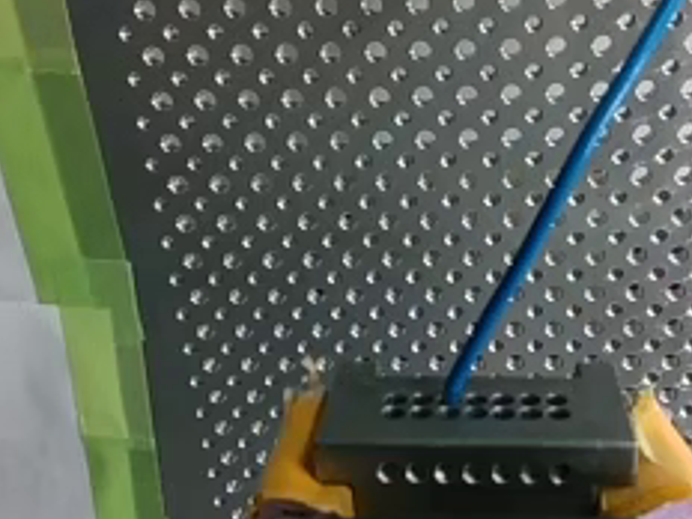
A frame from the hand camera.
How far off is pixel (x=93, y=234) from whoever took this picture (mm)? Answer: 465mm.
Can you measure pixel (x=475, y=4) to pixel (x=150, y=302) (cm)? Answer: 22.2cm.
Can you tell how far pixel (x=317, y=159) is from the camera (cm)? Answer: 43.2cm.
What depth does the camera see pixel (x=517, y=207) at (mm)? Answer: 423mm.
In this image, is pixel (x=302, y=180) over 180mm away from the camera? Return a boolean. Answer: True
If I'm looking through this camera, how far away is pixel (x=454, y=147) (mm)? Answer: 416mm.
